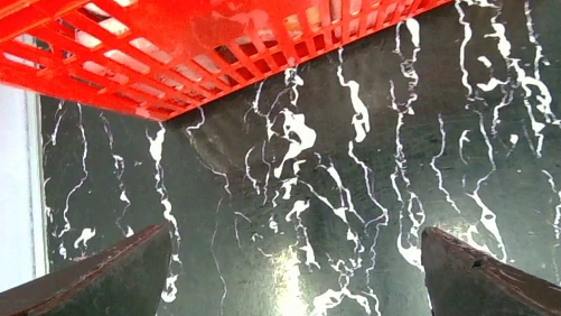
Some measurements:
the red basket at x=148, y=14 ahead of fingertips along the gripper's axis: 114 millimeters
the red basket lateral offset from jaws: Left: 72 millimeters
